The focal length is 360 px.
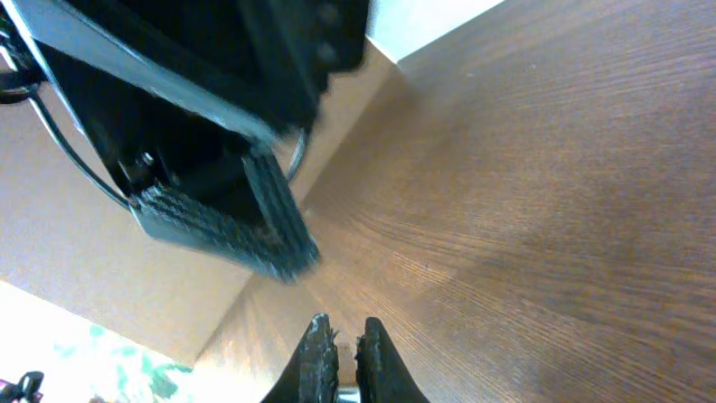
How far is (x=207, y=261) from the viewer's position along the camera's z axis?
756mm

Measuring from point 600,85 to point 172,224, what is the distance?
12.84 inches

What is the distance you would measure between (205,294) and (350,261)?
1.469 ft

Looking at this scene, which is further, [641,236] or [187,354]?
[187,354]

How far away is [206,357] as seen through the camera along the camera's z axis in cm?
69.0

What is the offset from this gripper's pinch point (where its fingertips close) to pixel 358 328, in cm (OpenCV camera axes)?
(0.4, 9.1, 26.3)

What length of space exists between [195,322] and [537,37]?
30.67 inches

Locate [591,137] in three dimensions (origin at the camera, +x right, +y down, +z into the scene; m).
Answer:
(0.176, -0.047, 0.268)

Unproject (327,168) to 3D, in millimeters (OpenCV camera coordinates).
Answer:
(-61, -71, 808)

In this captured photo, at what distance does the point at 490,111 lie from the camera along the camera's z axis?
402 mm

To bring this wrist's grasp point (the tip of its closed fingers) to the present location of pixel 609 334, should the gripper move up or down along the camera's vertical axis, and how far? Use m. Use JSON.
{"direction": "down", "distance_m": 0.033}

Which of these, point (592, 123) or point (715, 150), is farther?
point (592, 123)

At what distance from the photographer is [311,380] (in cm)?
6.1

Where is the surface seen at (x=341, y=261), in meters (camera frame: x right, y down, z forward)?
(-0.017, 0.079, 0.474)

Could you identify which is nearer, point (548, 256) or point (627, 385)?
point (627, 385)

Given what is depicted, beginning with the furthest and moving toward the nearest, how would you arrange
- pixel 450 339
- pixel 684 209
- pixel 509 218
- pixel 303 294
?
pixel 303 294, pixel 509 218, pixel 450 339, pixel 684 209

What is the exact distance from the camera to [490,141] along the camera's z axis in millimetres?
369

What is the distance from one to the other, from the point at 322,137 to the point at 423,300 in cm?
58.9

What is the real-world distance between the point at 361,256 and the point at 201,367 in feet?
1.484

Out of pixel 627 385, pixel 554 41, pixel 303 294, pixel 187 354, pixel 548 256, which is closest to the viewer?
pixel 627 385

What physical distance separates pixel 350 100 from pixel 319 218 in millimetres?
342

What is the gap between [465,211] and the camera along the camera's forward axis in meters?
0.333

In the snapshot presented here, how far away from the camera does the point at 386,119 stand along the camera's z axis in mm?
677

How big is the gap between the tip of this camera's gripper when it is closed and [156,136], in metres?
0.110

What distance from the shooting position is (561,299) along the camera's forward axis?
0.213 meters

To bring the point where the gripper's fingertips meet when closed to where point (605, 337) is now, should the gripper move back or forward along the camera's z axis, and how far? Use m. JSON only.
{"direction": "forward", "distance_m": 0.088}

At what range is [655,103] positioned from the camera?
0.793 feet
